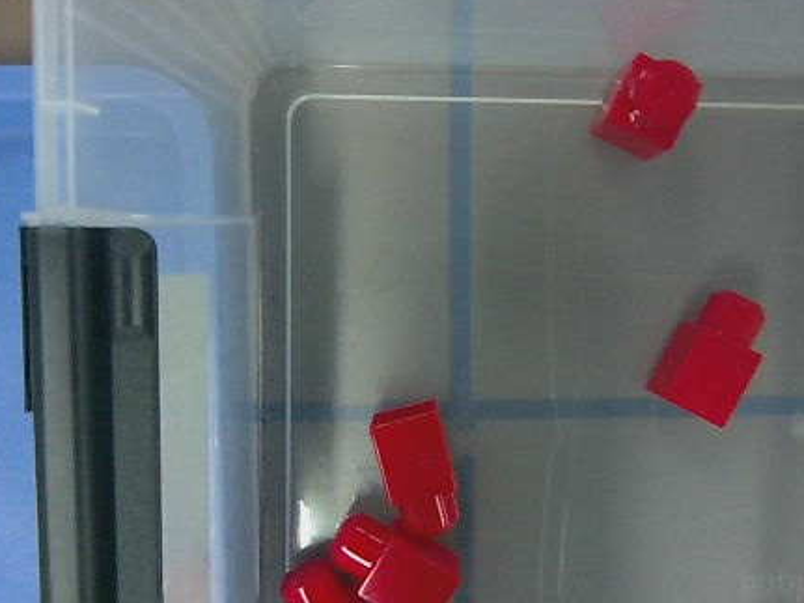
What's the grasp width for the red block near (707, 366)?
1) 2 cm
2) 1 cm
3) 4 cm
3
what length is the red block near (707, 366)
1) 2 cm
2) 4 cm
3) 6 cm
3
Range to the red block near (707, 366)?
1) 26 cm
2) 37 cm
2
